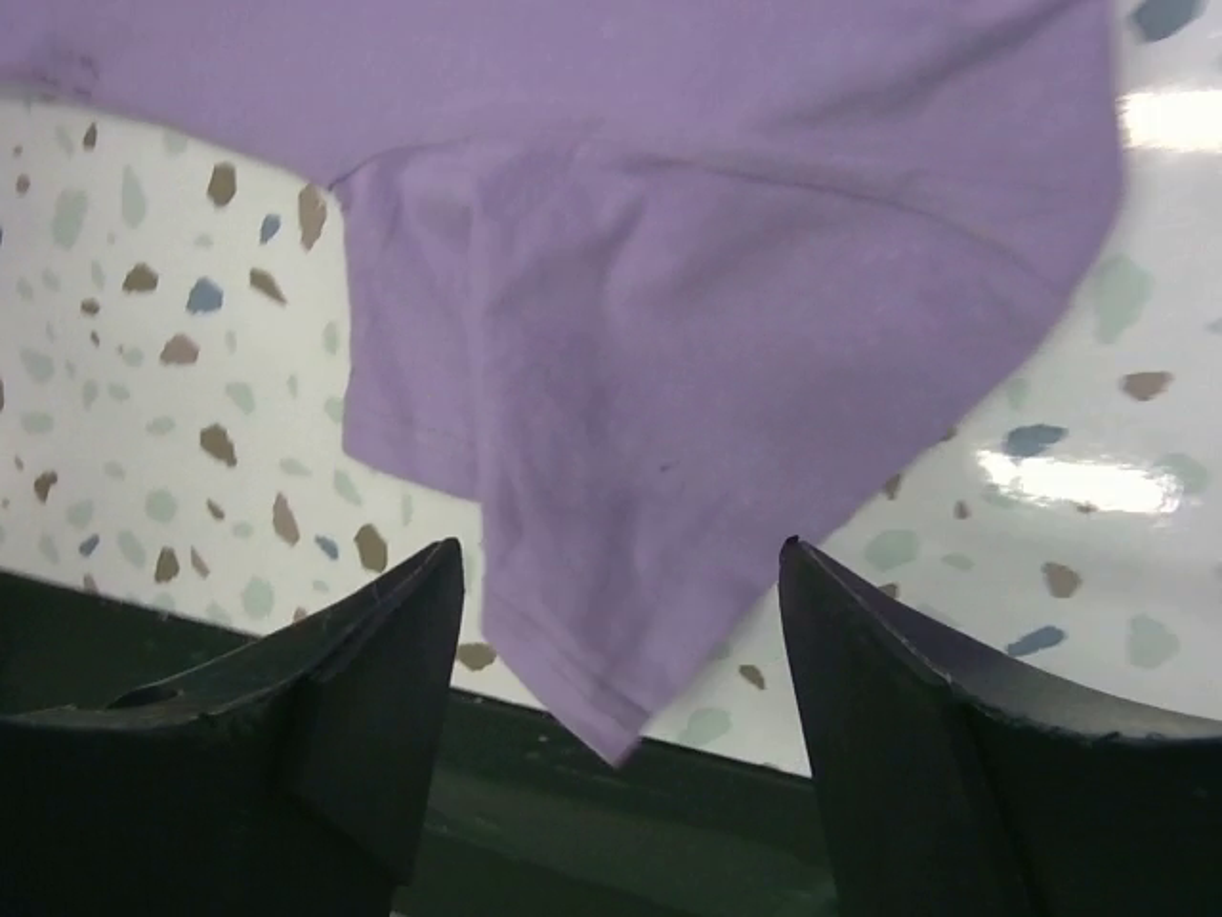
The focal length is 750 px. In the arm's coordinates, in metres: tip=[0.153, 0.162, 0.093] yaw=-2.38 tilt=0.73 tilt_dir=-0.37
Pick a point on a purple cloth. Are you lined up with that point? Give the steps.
Purple cloth: pixel (694, 258)
Going straight down, the gripper lands at: (724, 470)
Offset right in the picture ≈ -0.010 m
Offset up in the picture ≈ 0.062 m
Picture right, in the arm's axes = (cos(yaw), sin(yaw)) = (cos(-2.38), sin(-2.38)) = (-0.724, -0.690)
Picture up, in the arm's axes = (-sin(yaw), cos(yaw)) = (0.690, -0.724)
Move = offset right · picture right + offset up · picture up = -0.010 · (-0.724, -0.690) + 0.062 · (0.690, -0.724) = (0.050, -0.038) m
New position = tip + move = (0.153, 0.162) + (0.050, -0.038) = (0.203, 0.124) m
Distance to move = √(0.050² + (-0.038)²) = 0.063 m
Lined up (within 0.02 m)? 0.063 ≥ 0.02, so no
